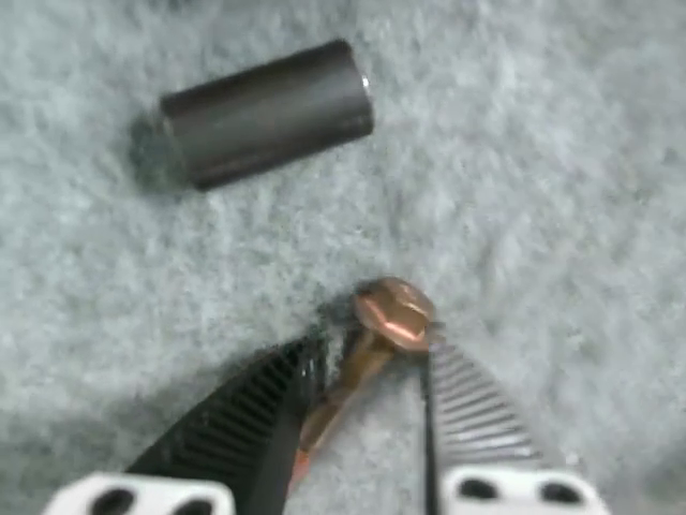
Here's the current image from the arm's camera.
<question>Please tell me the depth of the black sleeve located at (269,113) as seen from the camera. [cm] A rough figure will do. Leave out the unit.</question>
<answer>9</answer>
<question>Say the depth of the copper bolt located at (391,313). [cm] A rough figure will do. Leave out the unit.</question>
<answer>11</answer>
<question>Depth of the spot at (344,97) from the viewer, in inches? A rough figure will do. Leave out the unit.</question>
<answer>3</answer>
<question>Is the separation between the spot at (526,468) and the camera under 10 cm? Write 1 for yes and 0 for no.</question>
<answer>1</answer>
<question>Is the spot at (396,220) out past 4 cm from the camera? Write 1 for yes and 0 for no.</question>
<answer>1</answer>
